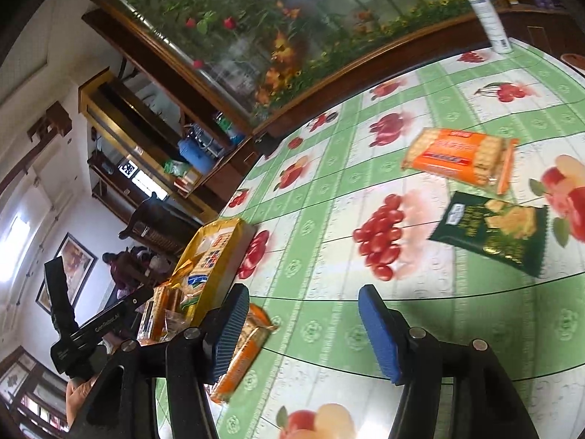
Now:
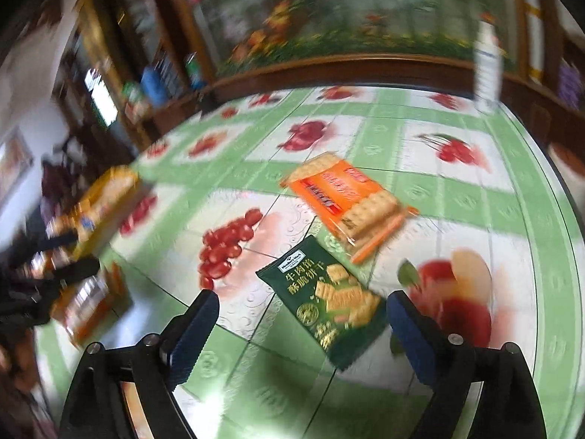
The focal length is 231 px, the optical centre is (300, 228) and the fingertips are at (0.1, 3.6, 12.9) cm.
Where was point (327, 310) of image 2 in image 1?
[506, 233]
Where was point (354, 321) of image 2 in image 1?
[528, 231]
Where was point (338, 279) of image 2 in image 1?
[500, 209]
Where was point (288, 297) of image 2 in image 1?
[470, 241]
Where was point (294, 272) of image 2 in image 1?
[464, 220]
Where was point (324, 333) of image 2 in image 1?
[513, 252]
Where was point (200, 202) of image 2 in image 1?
[326, 215]
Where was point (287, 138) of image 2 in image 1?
[373, 136]
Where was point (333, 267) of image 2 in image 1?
[490, 202]
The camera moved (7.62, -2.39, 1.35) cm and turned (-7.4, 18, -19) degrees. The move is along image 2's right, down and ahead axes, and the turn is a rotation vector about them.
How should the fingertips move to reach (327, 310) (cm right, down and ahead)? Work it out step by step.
Match in image 1: (506, 233)
Lens distortion: too large to triangulate
Depth ≈ 13.4 cm
Right of the camera ≈ 1.6 cm
Down from the camera ≈ 5.0 cm
From the fingertips = (right, down, depth) − fingertips = (1.6, 5.0, 13.4) − (0.1, 3.6, 12.9) = (1.5, 1.4, 0.5) cm
Between the fingers? maybe
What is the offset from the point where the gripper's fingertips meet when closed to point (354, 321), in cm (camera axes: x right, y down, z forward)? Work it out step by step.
Match in image 1: (528, 231)
Lens distortion: too large to triangulate
Depth ≈ 12.6 cm
Right of the camera ≈ 3.1 cm
Down from the camera ≈ 5.5 cm
From the fingertips = (right, down, depth) − fingertips = (3.1, 5.5, 12.6) − (0.1, 3.6, 12.9) = (3.0, 1.9, -0.3) cm
Between the fingers? maybe
